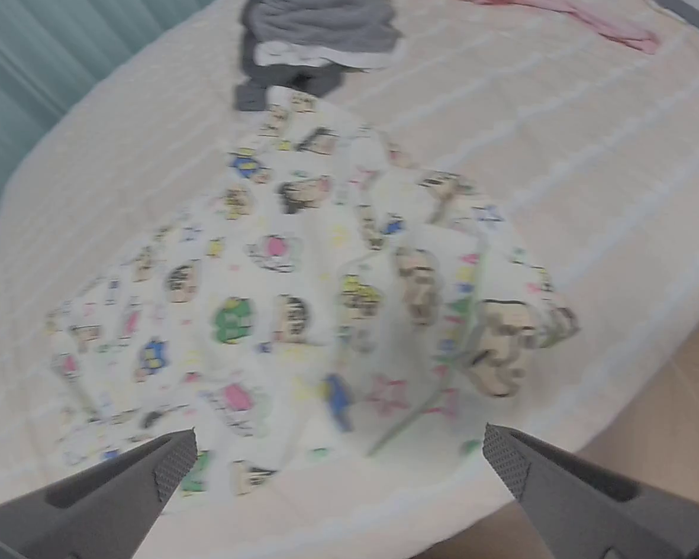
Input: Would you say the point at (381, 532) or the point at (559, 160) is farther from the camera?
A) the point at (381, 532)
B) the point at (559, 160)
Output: B) the point at (559, 160)
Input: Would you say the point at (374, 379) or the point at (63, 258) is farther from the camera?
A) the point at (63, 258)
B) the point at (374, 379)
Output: A) the point at (63, 258)
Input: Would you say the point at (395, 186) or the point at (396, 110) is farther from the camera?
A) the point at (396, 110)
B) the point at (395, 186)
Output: A) the point at (396, 110)
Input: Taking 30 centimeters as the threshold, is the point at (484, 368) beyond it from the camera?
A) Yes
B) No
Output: B) No
